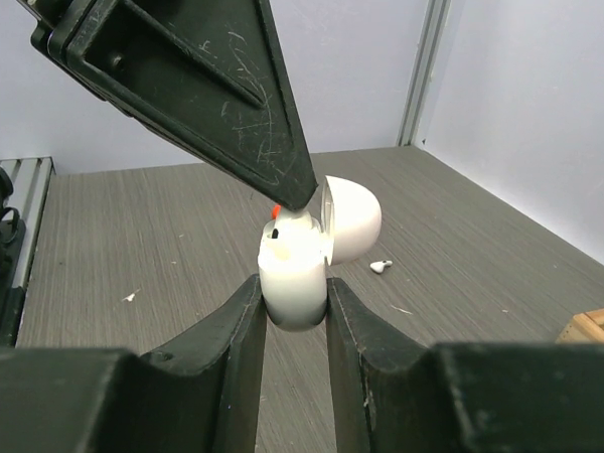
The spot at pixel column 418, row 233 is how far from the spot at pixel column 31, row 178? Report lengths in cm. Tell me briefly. My estimate is 59 centimeters.
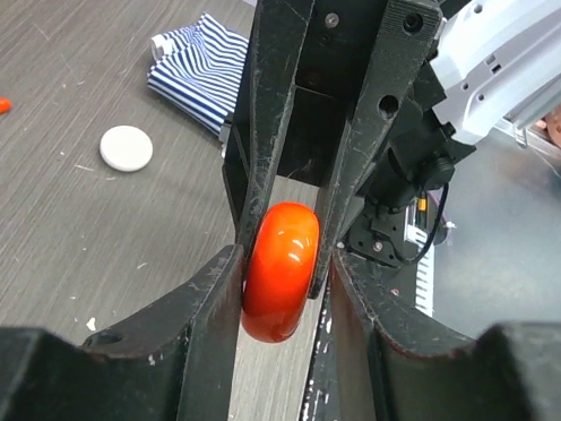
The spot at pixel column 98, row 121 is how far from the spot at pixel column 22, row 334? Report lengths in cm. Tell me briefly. My estimate is 47 centimeters.
